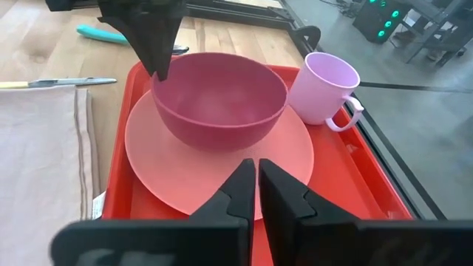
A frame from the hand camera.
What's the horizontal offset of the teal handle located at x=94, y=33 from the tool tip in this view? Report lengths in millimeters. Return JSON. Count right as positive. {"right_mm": -258}
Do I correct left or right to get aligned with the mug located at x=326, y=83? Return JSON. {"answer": "right"}
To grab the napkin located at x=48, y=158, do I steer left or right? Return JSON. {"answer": "left"}
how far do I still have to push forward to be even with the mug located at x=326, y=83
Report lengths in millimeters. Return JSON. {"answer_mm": 236}
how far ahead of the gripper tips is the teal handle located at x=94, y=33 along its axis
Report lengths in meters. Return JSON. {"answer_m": 0.355}
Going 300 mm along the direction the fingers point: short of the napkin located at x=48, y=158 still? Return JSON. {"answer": false}
